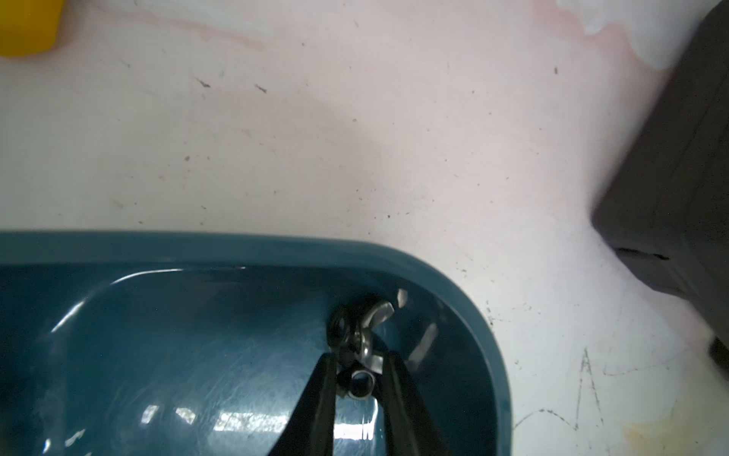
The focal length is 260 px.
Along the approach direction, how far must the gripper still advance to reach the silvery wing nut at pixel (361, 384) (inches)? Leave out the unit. 0.5
